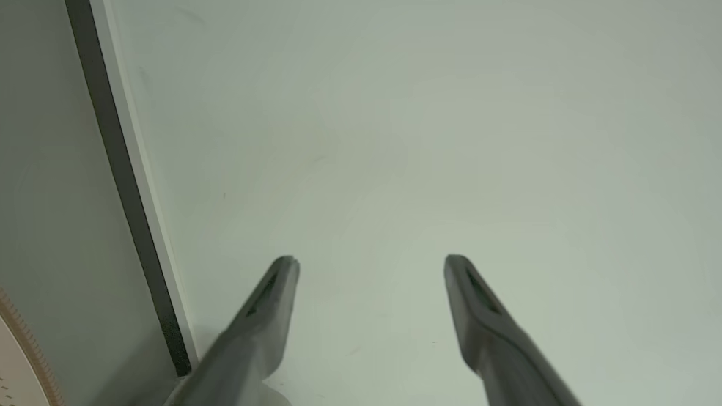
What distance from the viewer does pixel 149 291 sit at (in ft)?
2.43

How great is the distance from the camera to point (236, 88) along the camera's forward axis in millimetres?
582

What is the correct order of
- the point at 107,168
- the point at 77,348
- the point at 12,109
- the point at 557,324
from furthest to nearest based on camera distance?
1. the point at 557,324
2. the point at 107,168
3. the point at 77,348
4. the point at 12,109

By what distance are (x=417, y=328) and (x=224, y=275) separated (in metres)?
0.41

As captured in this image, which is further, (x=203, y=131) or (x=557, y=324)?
(x=557, y=324)

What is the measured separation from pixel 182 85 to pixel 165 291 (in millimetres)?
425

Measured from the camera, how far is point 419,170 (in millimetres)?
608

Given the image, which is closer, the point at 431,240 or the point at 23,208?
the point at 23,208

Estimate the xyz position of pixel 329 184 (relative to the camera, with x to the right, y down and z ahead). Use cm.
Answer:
(-5.4, -3.2, 62.8)

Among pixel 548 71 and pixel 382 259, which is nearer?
pixel 548 71

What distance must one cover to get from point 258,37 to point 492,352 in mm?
582

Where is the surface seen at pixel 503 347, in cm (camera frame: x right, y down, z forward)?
(2.9, 2.9, 7.0)

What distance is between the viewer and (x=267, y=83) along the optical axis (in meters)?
0.57

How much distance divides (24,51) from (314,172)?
0.43 meters

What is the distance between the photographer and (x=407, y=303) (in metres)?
0.71

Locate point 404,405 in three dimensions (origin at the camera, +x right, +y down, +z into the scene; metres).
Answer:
(0.105, 0.492, 0.822)

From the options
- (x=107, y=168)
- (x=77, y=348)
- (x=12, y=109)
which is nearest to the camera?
(x=12, y=109)

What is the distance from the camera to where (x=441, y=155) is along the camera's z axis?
0.60m

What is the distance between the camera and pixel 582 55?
1.730 feet

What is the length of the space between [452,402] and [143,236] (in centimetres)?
77.4

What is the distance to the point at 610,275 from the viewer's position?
653mm

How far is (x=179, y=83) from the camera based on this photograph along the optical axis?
58.6cm

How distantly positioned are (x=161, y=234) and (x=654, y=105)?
86.6cm
